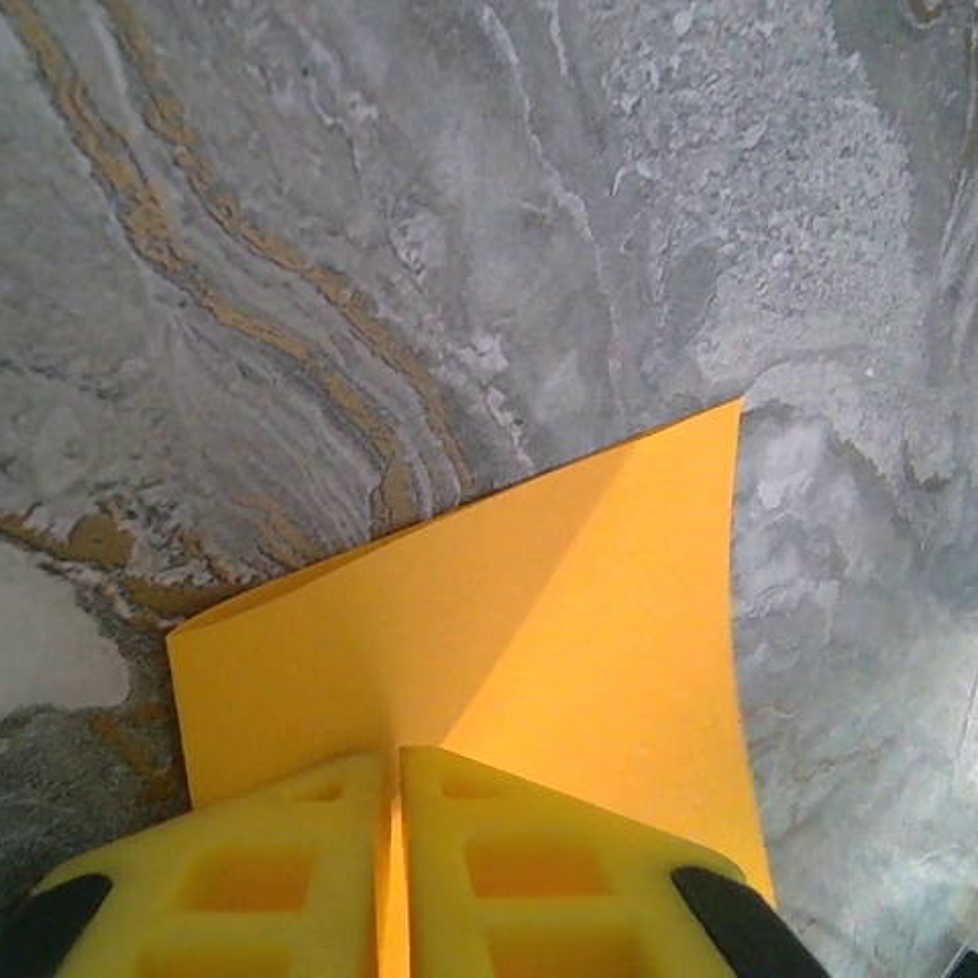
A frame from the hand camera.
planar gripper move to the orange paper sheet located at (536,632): Right: 0.020 metres and up: 0.010 metres
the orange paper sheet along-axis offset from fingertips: 0.018 metres
